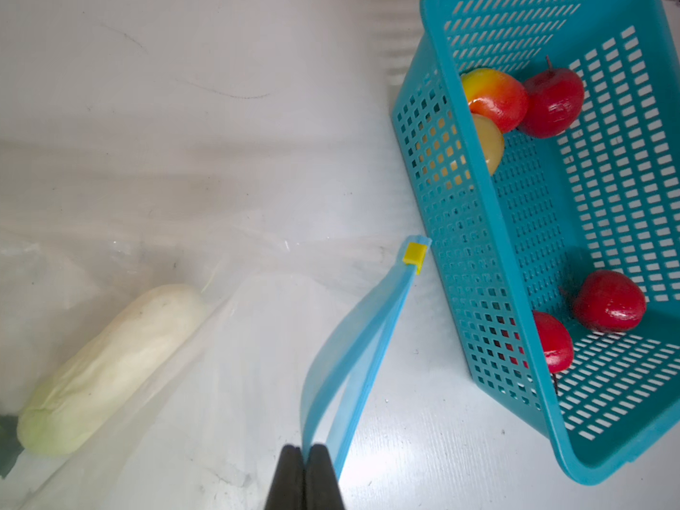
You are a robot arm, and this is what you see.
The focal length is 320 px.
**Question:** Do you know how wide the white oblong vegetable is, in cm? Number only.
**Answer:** 4.5

